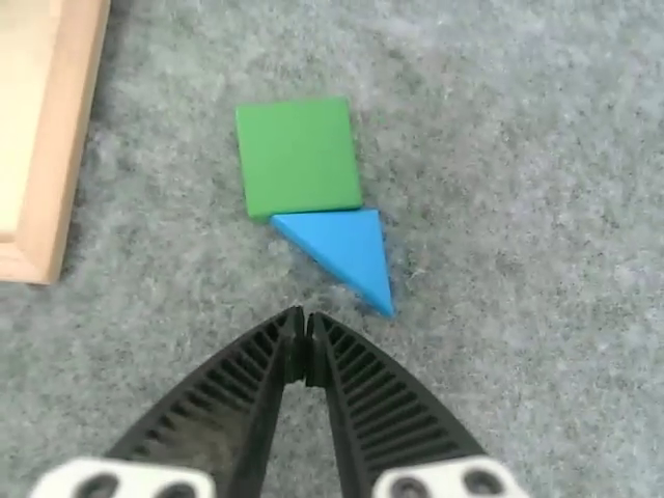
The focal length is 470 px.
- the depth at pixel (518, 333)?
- 16.9 centimetres
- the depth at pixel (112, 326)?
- 13.4 centimetres
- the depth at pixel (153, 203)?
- 14.3 centimetres
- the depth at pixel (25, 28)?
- 13.7 centimetres
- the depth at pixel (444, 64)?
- 17.9 centimetres
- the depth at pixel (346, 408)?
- 9.3 centimetres
